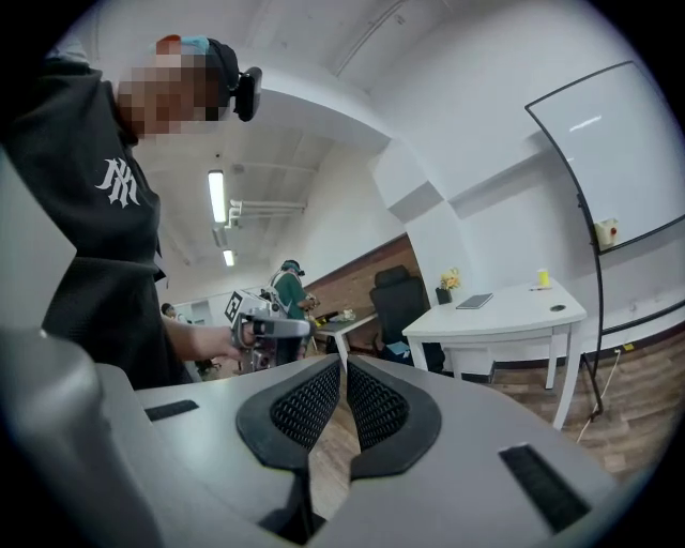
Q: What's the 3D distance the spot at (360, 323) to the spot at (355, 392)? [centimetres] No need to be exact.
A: ~156 centimetres
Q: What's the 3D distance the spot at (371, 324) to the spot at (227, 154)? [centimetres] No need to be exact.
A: ~312 centimetres
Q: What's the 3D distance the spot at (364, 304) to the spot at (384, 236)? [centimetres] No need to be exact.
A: ~104 centimetres
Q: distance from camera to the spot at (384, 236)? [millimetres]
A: ~1587 millimetres
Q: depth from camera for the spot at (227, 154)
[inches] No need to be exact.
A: ~62 inches
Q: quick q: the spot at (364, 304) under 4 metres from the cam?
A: Yes
